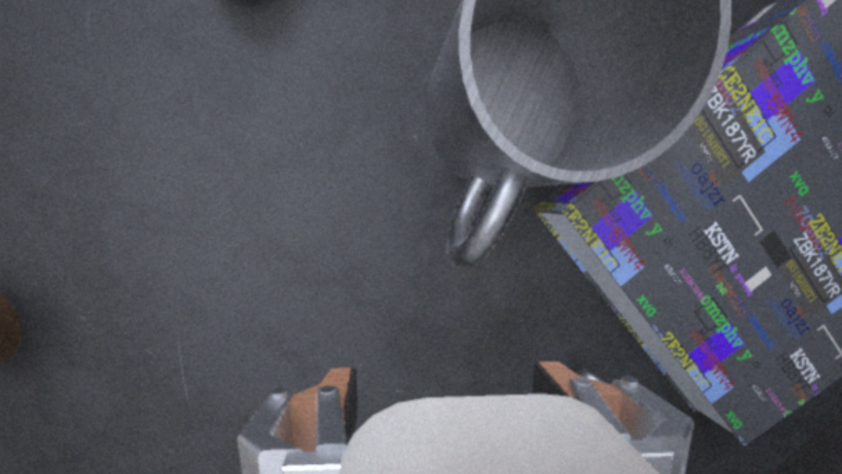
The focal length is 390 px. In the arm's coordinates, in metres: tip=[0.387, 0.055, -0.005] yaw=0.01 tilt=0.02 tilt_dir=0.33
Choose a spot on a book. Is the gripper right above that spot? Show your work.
Book: pixel (734, 223)
Spot straight below the gripper: (425, 329)
Offset right in the image ≈ 0.131 m
Offset up in the image ≈ 0.056 m
Image right, in the arm's axes = (cos(yaw), sin(yaw)) = (cos(0.01), sin(0.01)) = (1.000, 0.010)
Image up, in the arm's axes = (-sin(yaw), cos(yaw)) = (-0.010, 1.000)
Move = offset right · image right + offset up · image up = 0.131 · (1.000, 0.010) + 0.056 · (-0.010, 1.000) = (0.130, 0.057) m
New position = tip + move = (0.387, 0.055) + (0.130, 0.057) = (0.517, 0.112) m
Length of the move = √(0.130² + 0.057²) = 0.142 m
Lined up (within 0.02 m)? 0.142 ≥ 0.02, so no
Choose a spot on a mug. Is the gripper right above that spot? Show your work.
Mug: pixel (569, 76)
Spot straight below the gripper: (425, 329)
Offset right in the image ≈ 0.066 m
Offset up in the image ≈ 0.122 m
Image right, in the arm's axes = (cos(yaw), sin(yaw)) = (cos(0.01), sin(0.01)) = (1.000, 0.010)
Image up, in the arm's axes = (-sin(yaw), cos(yaw)) = (-0.010, 1.000)
Move = offset right · image right + offset up · image up = 0.066 · (1.000, 0.010) + 0.122 · (-0.010, 1.000) = (0.065, 0.123) m
New position = tip + move = (0.387, 0.055) + (0.065, 0.123) = (0.452, 0.178) m
Length of the move = √(0.065² + 0.123²) = 0.139 m
Lined up (within 0.02 m)? 0.139 ≥ 0.02, so no
